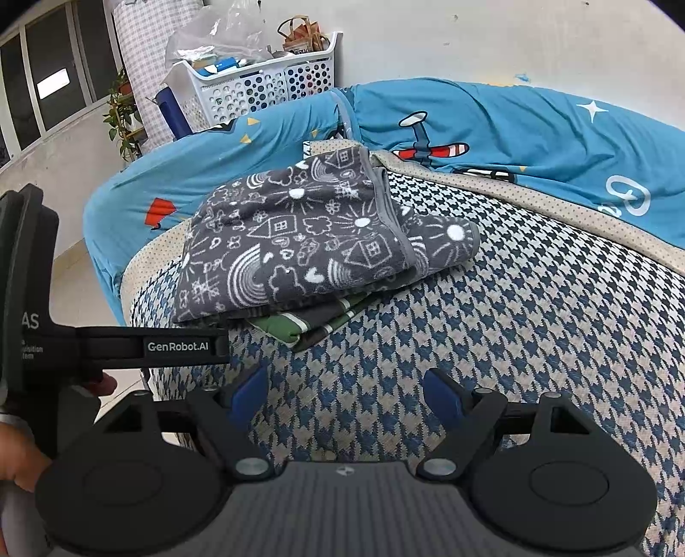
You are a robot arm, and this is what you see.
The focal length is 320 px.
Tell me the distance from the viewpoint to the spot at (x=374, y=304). 0.319 meters
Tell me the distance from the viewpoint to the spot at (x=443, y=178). 0.494 meters
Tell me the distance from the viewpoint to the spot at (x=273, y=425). 0.234 meters
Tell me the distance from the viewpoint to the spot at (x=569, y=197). 0.358 meters
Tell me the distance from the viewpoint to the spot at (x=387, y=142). 0.601 meters
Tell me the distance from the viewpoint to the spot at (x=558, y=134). 0.341 meters
